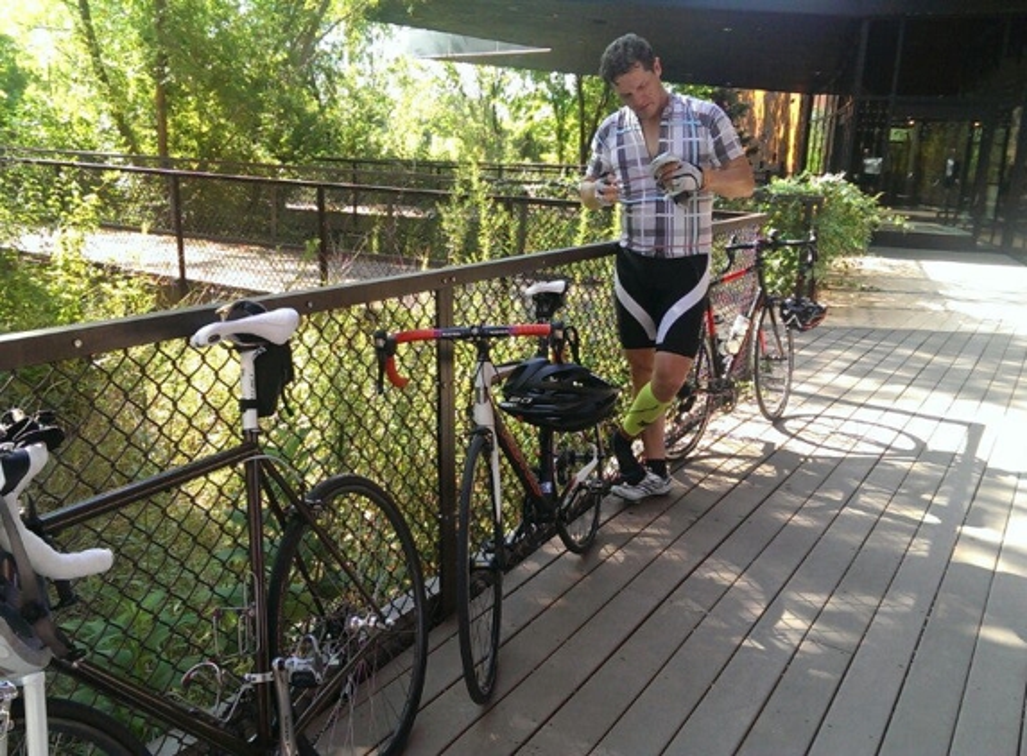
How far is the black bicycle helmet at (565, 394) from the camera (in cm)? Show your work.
Edge pixels: (503, 384), (614, 410)
Real span ≈ 35.3 cm
Apparent span = √((614 - 503)² + (410 - 384)²) = 114 px
Focal length ≈ 840 px
Distance from the camera = focal length · real span / apparent span = 840 · 35.3 / 114 = 260.1 cm
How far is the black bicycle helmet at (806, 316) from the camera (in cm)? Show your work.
Edge pixels: (780, 314), (826, 314)
Real span ≈ 27.7 cm
Apparent span = 826 - 780 = 46 px
Distance from the camera = focal length · real span / apparent span = 840 · 27.7 / 46 = 505.8 cm
